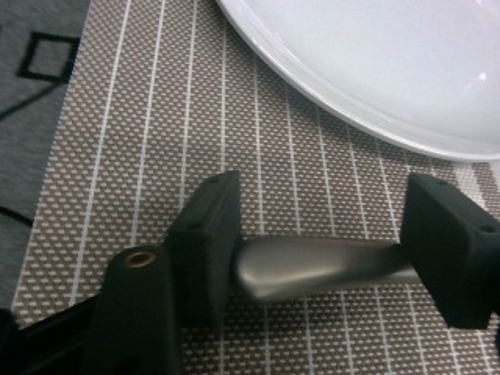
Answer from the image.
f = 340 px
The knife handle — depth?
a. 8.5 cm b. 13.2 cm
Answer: a
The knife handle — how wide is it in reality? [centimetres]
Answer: 1.3 cm
